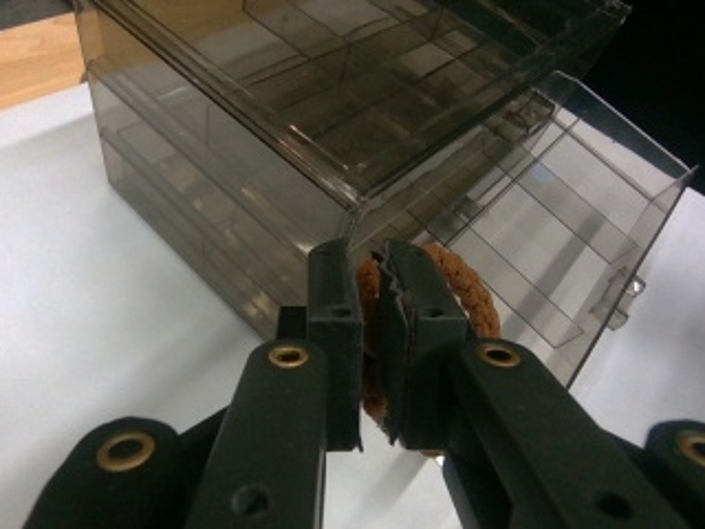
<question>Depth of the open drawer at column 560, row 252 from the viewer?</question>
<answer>292 millimetres</answer>
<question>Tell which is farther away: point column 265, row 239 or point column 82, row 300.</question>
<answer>point column 82, row 300</answer>
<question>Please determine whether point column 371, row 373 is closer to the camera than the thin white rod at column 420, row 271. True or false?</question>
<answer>can't see any thin white rod</answer>
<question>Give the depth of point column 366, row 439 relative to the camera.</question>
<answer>196 millimetres</answer>
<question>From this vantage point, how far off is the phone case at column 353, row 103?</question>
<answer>not in this picture</answer>
